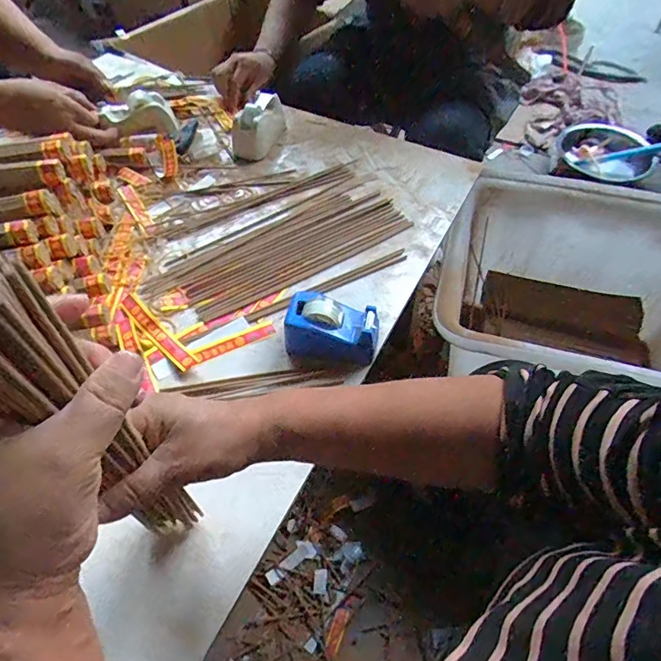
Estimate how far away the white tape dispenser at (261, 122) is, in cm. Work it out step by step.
Endpoints: (278, 97), (233, 156)
Real span ≈ 11.9 cm
Span in the image = √((278 - 233)² + (156 - 97)²) = 74 px
Focal length ≈ 470 px
Depth = focal length · real span / span in the image = 470 · 11.9 / 74 = 75.6 cm
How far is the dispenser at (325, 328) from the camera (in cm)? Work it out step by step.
Endpoints: (284, 327), (379, 327)
Real span ≈ 10.4 cm
Span in the image = 379 - 284 = 95 px
Depth = focal length · real span / span in the image = 470 · 10.4 / 95 = 51.5 cm
